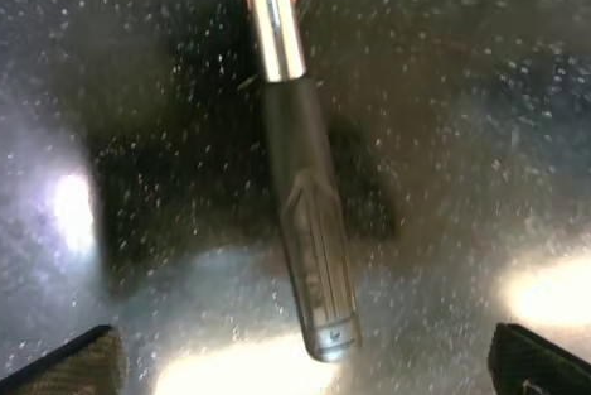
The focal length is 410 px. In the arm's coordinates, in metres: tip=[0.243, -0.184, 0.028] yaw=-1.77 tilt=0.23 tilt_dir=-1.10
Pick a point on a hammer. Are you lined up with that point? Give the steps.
Hammer: at (309, 251)
Going straight down, the gripper lands at: (295, 280)
Error right in the picture ~ 0.002 m
Error up in the picture ~ 0.018 m
Picture right, in the arm's axes = (cos(yaw), sin(yaw)) = (cos(-1.77), sin(-1.77)) = (-0.198, -0.980)
Picture up, in the arm's axes = (-sin(yaw), cos(yaw)) = (0.980, -0.198)
Move = error right * picture right + error up * picture up = 0.002 * (-0.198, -0.980) + 0.018 * (0.980, -0.198) = (0.017, -0.006) m
Target = tip + move = (0.243, -0.184) + (0.017, -0.006) = (0.260, -0.190) m
Distance to move = sqrt(0.017**2 + (-0.006)**2) = 0.018 m
Lined up (within 0.02 m)? 0.018 < 0.02, so yes
